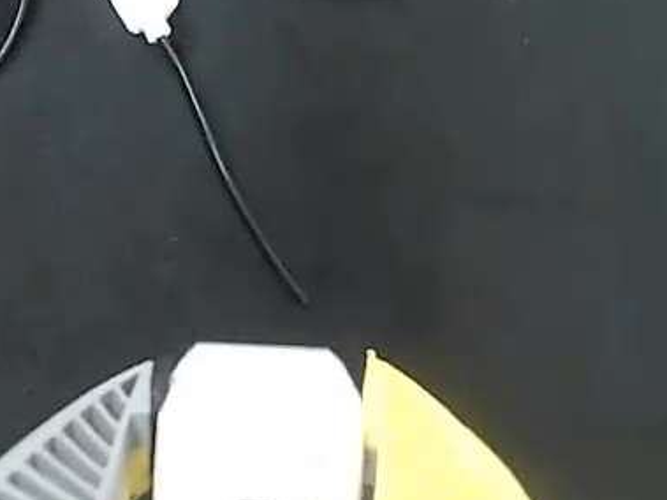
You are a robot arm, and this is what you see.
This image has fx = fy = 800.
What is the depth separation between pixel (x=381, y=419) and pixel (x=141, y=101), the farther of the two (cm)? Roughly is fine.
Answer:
It's 22 cm farther away.
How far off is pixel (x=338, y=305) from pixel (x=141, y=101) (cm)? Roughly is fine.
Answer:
Straight line: 13 cm.
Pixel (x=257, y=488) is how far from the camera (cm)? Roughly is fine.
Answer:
11 cm from the camera.
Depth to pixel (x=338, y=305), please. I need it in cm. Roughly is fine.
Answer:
37 cm, roughly.
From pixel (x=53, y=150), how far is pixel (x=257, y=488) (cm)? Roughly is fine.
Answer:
Close to 24 cm.
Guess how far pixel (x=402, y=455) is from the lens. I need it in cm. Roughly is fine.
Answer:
It's about 11 cm away.
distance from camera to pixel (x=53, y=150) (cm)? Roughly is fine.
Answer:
That's 32 cm.
